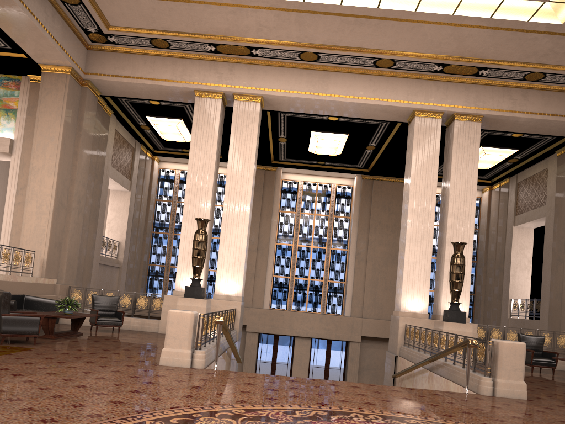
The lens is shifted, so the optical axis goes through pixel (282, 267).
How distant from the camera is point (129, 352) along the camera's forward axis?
8.09 m

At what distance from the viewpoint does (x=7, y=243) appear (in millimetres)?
12547

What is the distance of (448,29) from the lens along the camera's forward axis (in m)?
10.6

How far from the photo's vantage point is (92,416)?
4013 millimetres

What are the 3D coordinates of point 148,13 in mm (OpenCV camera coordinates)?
(-3065, -5798, 11089)

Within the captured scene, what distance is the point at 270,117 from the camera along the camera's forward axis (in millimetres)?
14584

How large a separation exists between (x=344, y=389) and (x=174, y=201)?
1517 cm

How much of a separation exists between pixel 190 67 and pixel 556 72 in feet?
29.9

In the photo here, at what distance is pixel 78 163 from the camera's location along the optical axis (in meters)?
12.6

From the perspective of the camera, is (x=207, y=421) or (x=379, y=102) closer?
(x=207, y=421)

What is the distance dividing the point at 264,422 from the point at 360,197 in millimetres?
15955

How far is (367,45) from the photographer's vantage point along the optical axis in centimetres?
1159

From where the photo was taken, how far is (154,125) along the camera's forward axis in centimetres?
1571

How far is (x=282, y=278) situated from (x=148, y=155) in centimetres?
714

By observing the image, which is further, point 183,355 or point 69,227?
point 69,227

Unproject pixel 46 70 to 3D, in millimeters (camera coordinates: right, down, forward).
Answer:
(-5873, -4888, 12075)

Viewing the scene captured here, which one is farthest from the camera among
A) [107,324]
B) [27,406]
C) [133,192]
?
[133,192]

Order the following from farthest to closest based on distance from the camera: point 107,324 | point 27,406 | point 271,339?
point 271,339, point 107,324, point 27,406

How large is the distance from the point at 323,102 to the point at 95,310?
7.69 meters

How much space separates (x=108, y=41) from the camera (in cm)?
1235

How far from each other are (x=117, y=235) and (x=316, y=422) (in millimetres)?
14441

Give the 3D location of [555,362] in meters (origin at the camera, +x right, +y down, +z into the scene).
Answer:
(6.12, 2.13, 10.88)

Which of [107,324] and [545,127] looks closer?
[107,324]
